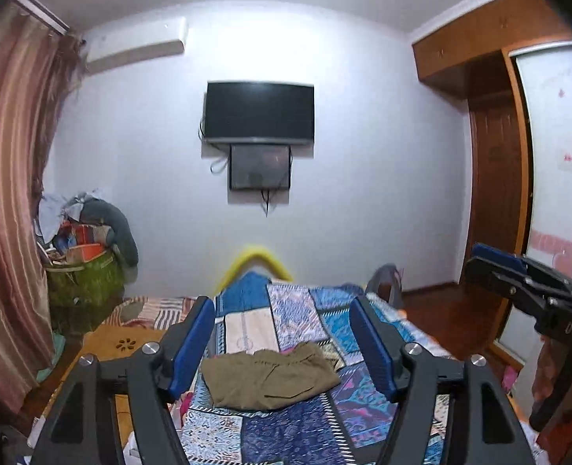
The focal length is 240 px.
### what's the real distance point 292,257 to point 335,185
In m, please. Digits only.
0.61

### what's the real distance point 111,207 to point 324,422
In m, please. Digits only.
1.64

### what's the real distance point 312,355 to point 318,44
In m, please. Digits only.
2.02

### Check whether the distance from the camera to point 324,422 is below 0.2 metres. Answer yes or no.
No

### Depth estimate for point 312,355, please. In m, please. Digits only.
0.57

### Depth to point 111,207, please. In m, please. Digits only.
1.30

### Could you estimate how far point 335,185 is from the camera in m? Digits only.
1.71

